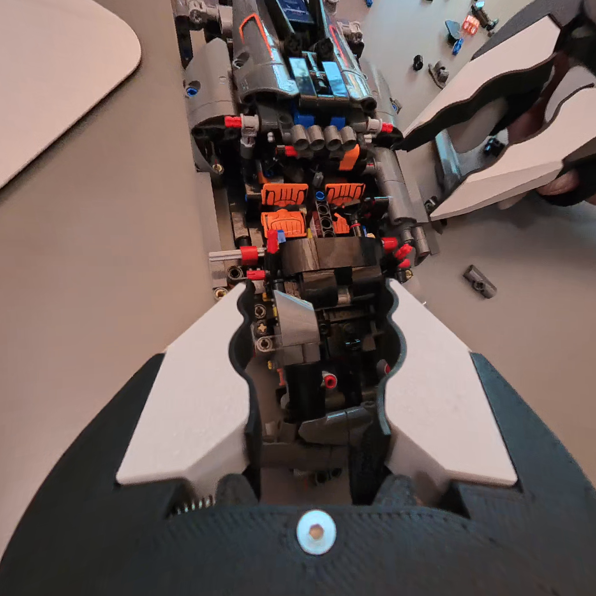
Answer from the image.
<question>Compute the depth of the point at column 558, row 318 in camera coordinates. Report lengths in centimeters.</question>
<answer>About 22.3 centimeters from the camera.</answer>
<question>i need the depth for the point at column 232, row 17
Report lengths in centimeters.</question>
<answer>It's about 17.4 centimeters away.</answer>
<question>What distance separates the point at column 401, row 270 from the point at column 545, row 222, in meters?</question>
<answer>Around 0.179 meters.</answer>
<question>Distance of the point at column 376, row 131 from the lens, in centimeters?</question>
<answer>Its depth is about 16.7 centimeters.</answer>
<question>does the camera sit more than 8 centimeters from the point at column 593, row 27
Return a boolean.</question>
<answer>true</answer>
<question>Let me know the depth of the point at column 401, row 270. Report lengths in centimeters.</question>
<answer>It's 16.5 centimeters away.</answer>
